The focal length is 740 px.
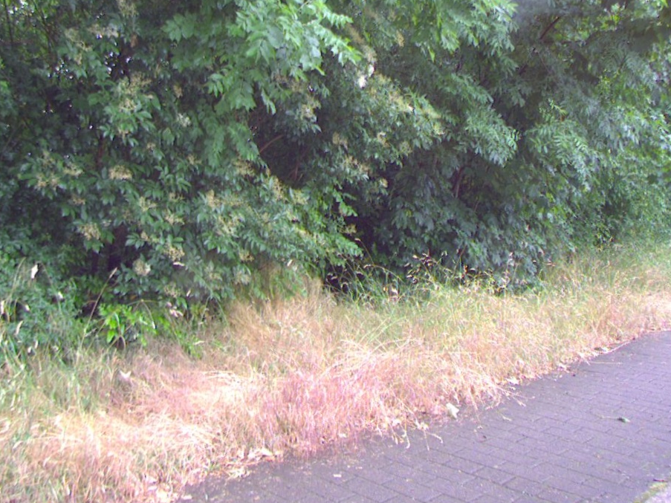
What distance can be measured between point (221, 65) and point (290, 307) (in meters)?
2.77

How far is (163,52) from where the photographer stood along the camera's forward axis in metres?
4.62

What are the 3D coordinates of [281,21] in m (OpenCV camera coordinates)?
(-0.25, -1.03, 3.41)

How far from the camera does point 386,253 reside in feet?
27.8

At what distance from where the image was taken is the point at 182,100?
16.8 feet

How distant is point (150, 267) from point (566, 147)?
13.6 feet

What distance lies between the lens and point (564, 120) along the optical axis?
7.36 metres

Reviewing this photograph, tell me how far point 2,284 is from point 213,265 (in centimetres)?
145

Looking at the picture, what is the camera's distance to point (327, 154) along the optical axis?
6.22m

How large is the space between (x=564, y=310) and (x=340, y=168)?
2749 millimetres

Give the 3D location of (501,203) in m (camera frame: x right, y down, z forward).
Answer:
(1.95, -0.57, 9.26)

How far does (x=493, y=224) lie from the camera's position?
9.08 metres

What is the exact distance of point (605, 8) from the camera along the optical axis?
7931 mm

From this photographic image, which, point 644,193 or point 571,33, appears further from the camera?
point 644,193

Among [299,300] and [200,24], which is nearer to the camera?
[200,24]

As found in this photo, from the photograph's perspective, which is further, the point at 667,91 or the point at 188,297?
the point at 667,91

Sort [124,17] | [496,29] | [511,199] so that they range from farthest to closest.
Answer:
[511,199] → [496,29] → [124,17]

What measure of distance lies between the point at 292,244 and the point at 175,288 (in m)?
1.58

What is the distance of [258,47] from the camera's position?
3.53 meters

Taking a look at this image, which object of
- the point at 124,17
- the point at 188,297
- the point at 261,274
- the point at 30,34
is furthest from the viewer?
the point at 261,274

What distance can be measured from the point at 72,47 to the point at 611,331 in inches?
235

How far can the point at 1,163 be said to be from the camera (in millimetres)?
4517

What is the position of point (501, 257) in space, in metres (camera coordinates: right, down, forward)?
(1.95, 0.06, 9.36)
